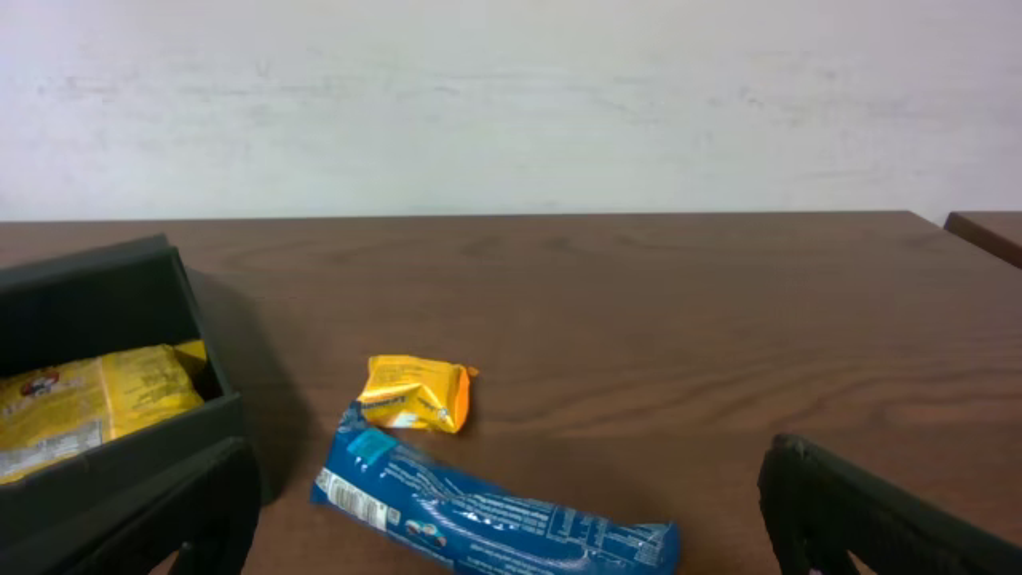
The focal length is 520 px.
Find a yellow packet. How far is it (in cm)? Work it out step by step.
Location: (412, 398)
Edges: (366, 386), (467, 402)
Apparent size = sqrt((467 - 366)**2 + (402 - 386)**2) = 102 px
Real size ~ 6.1 cm
Depth = focal length * real size / apparent size = 520 * 6.1 / 102 = 31.1 cm
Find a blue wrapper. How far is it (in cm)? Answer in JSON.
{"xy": [487, 532], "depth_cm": 22.5}
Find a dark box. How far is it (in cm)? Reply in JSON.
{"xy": [98, 302], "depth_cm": 33.7}
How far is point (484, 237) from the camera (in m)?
0.560
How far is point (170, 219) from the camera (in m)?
0.593
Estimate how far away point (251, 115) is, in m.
0.549
